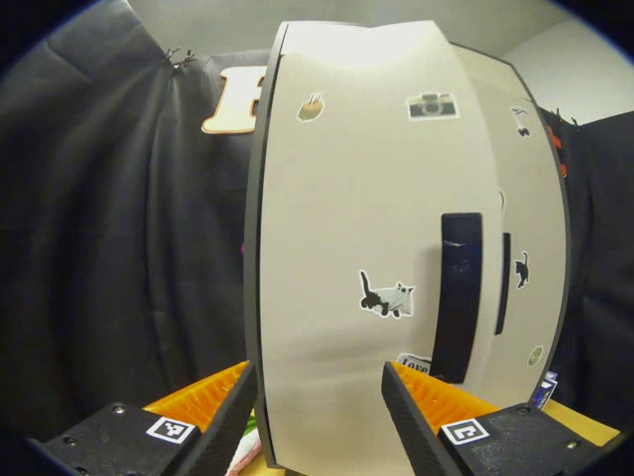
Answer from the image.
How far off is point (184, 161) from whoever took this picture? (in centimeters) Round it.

around 68 cm

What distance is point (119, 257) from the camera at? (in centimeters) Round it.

around 52 cm

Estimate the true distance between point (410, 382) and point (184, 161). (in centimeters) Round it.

around 81 cm

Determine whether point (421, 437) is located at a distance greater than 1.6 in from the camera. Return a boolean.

true

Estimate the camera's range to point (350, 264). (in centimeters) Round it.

around 25 cm

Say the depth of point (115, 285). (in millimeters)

around 494 mm

